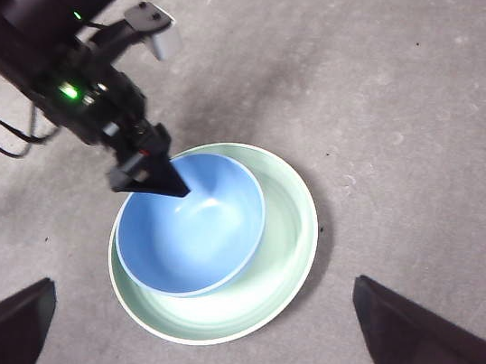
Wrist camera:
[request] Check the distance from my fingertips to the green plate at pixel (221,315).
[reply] About 9.8 in
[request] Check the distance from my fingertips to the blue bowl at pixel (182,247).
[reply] About 10.9 in
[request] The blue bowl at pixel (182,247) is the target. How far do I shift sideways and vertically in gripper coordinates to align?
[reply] Left: 0.9 in / down: 4.8 in
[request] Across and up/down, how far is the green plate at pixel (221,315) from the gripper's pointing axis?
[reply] Right: 0.6 in / down: 6.3 in
